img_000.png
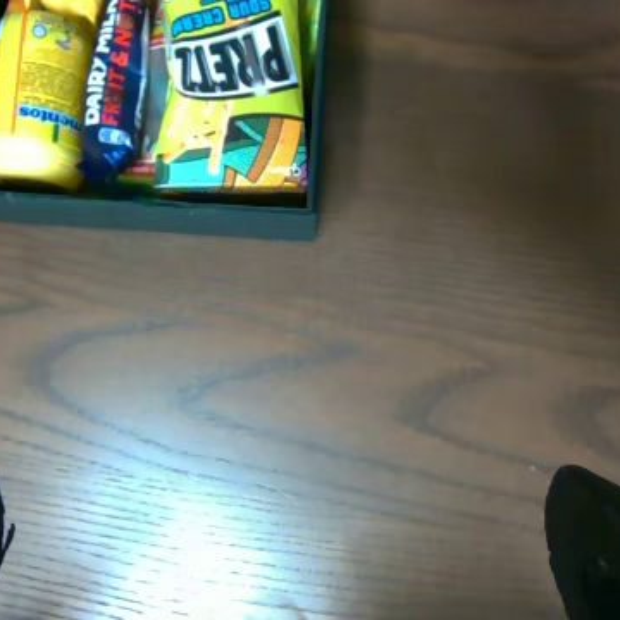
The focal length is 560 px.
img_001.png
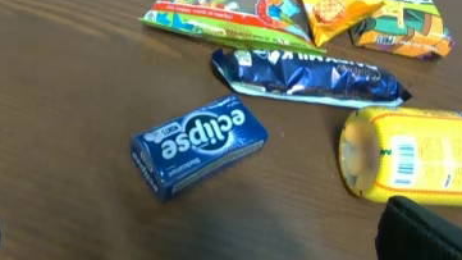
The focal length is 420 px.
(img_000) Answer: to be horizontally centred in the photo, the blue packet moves right.
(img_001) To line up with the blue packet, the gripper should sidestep right.
